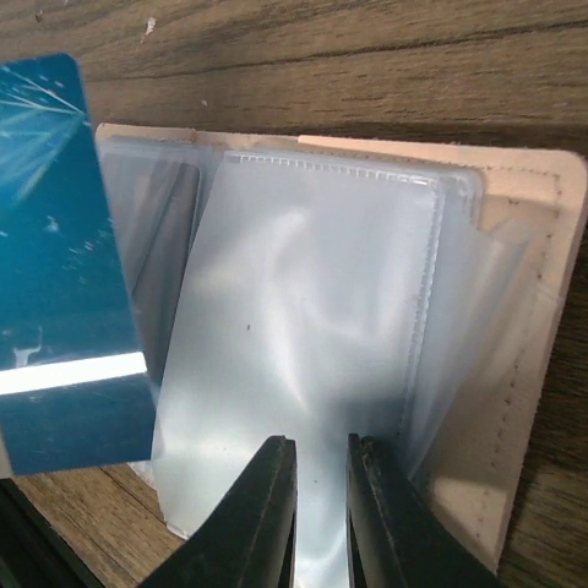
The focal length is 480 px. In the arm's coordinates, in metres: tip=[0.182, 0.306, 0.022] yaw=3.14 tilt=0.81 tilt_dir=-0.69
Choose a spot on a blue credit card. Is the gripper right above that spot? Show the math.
Blue credit card: pixel (30, 312)
Where the gripper would land: (330, 463)
Error right in the picture ≈ -0.050 m
Error up in the picture ≈ 0.031 m
Picture right, in the arm's axes = (cos(yaw), sin(yaw)) = (cos(3.14), sin(3.14)) = (-1.000, 0.002)
Picture up, in the arm's axes = (-sin(yaw), cos(yaw)) = (-0.002, -1.000)
Move = error right * picture right + error up * picture up = -0.050 * (-1.000, 0.002) + 0.031 * (-0.002, -1.000) = (0.050, -0.031) m
Target = tip + move = (0.182, 0.306) + (0.050, -0.031) = (0.232, 0.275) m
Length of the move = sqrt(0.050^2 + (-0.031)^2) = 0.059 m
Lined up (within 0.02 m)? 0.059 >= 0.02, so no
